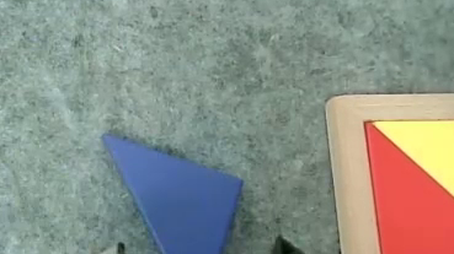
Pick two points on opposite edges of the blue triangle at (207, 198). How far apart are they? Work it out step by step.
Physical size ≈ 3.3 cm
Edge pixels: (149, 229), (241, 182)
Size in the image = √((241 - 149)² + (229 - 182)²) = 103 px
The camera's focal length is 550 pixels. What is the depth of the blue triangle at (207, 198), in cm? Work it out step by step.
Depth = focal length · physical size / size in the image = 550 · 3.3 / 103 = 17.6 cm
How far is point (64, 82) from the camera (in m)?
0.190
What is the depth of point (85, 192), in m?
0.182
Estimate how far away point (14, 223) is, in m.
0.176
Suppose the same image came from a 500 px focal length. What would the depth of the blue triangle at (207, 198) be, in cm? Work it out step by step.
Depth = focal length · physical size / size in the image = 500 · 3.3 / 103 = 16.0 cm
